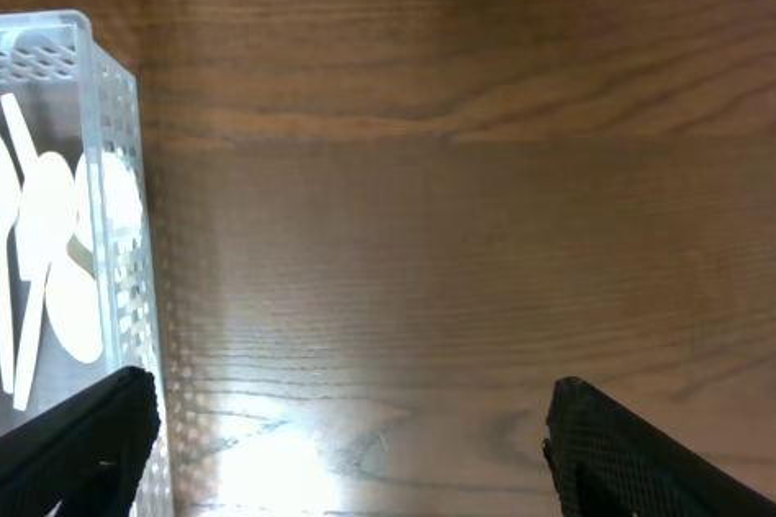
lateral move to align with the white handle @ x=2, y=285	219mm to the left.
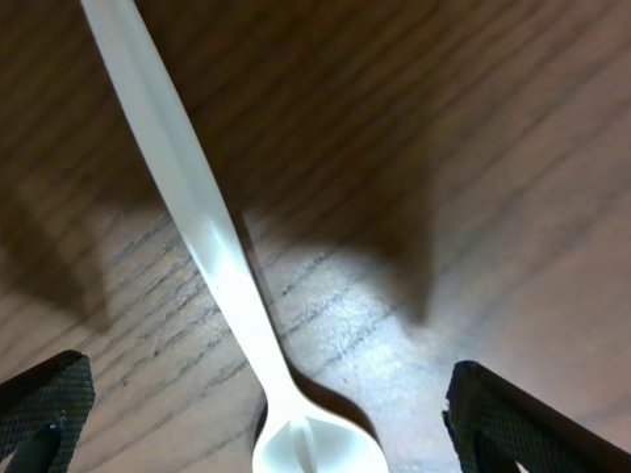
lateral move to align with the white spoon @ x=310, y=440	12mm to the right.
